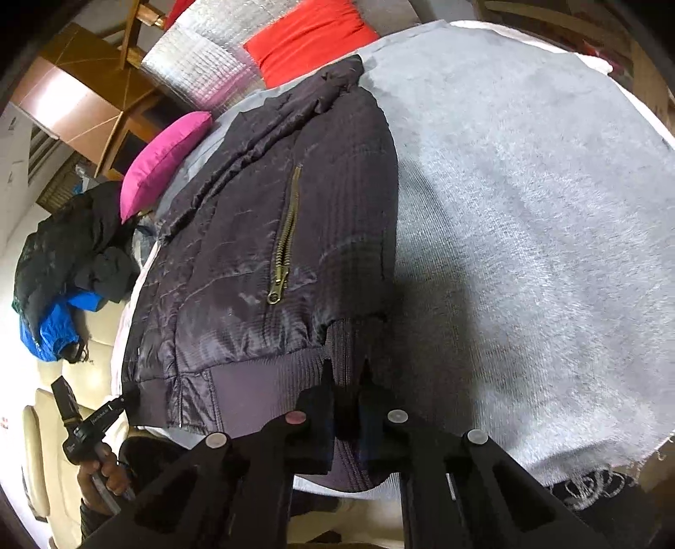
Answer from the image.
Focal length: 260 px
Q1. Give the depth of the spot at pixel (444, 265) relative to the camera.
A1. 0.13 m

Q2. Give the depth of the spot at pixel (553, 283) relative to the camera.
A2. 0.09 m

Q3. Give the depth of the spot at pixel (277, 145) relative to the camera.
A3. 0.29 m

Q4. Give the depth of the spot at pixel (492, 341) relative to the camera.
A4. 0.10 m

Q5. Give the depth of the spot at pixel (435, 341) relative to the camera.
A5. 0.12 m

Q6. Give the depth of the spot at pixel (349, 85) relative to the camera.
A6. 0.25 m

